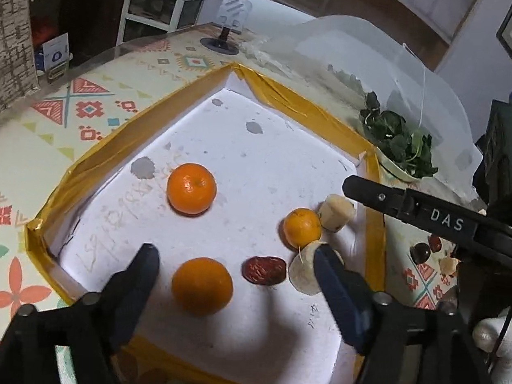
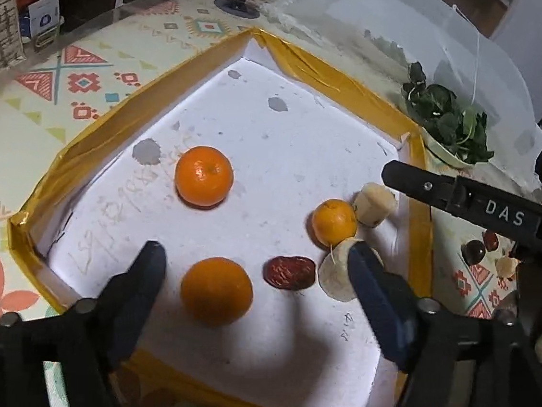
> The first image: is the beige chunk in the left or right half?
right
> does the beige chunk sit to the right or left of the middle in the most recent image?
right
